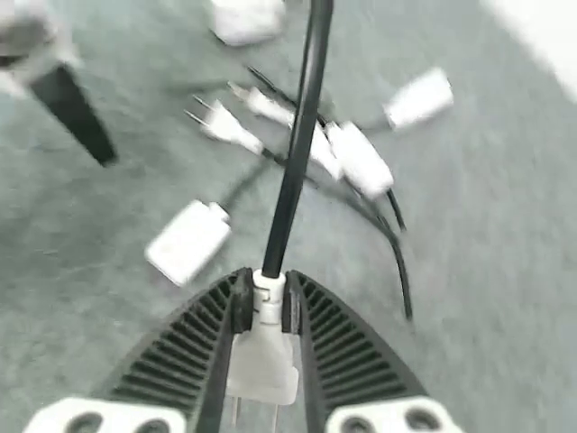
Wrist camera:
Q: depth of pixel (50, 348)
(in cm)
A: 24.8 centimetres
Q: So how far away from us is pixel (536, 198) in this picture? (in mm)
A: 369 millimetres
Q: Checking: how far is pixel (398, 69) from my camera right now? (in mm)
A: 370 millimetres
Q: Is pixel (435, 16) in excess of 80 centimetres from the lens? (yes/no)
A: No
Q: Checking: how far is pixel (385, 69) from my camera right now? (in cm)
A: 36.5 centimetres
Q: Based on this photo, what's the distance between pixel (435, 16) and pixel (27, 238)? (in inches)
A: 15.7 inches
